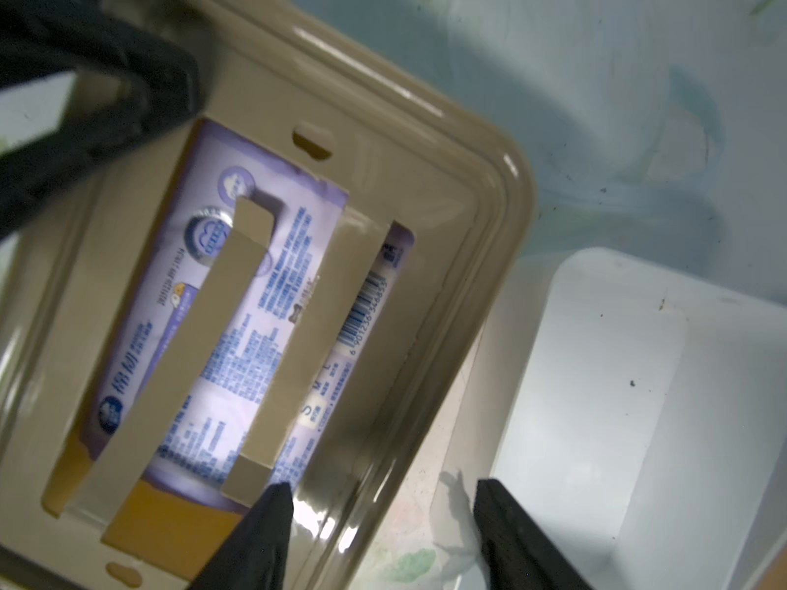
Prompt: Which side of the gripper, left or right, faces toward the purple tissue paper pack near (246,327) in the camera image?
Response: left

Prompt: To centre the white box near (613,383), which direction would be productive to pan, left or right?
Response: right

